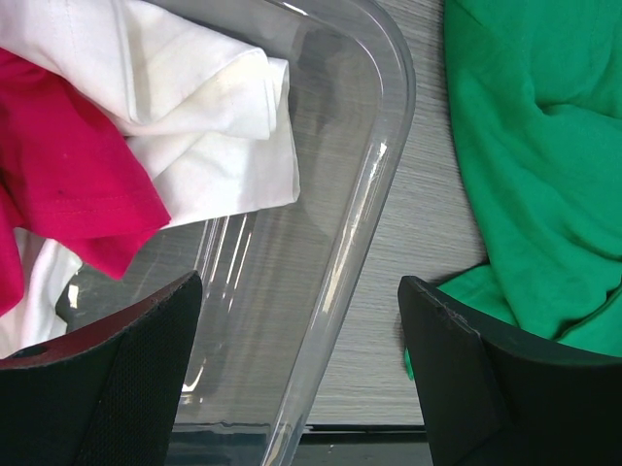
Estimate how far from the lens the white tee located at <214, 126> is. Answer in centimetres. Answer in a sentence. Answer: The white tee located at <214, 126> sits 20.7 cm from the camera.
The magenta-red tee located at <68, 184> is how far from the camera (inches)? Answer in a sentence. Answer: In this image, the depth of the magenta-red tee located at <68, 184> is roughly 7.4 in.
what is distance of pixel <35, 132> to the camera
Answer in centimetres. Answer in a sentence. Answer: Along the camera's viewing axis, pixel <35, 132> is 17.5 cm out.
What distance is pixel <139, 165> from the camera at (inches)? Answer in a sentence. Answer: In this image, the depth of pixel <139, 165> is roughly 8.1 in.
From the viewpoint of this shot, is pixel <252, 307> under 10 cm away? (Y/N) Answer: N
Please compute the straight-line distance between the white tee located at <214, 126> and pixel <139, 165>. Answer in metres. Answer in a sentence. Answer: Pixel <139, 165> lies at a distance from the white tee located at <214, 126> of about 0.045 m.
